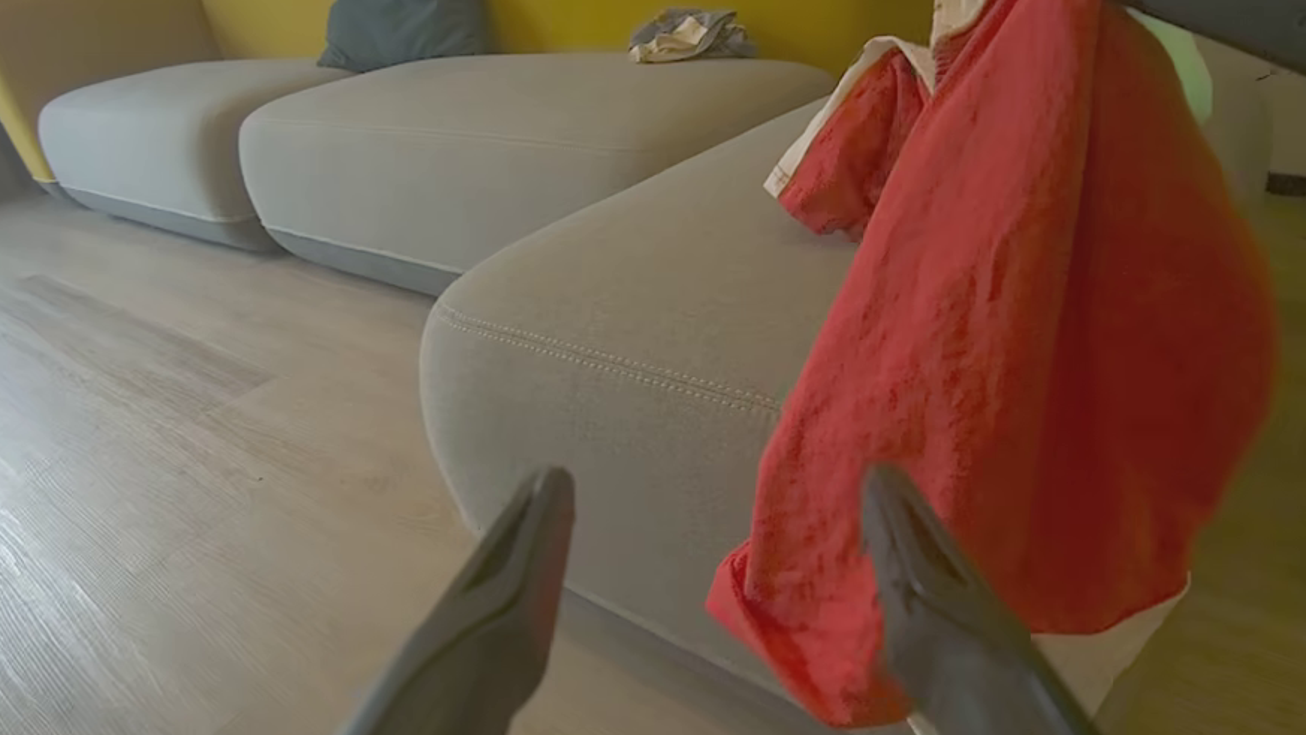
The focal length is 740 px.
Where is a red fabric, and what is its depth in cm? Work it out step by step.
Location: (1038, 364)
Endpoints: (840, 293), (1271, 372)
Apparent span = √((1271 − 840)² + (372 − 293)²) = 438 px
Actual span ≈ 13.9 cm
Depth = focal length × actual span / apparent span = 740 × 13.9 / 438 = 23.5 cm
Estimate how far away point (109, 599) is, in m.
0.808
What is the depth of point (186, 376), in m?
1.244
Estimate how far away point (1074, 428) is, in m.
0.241
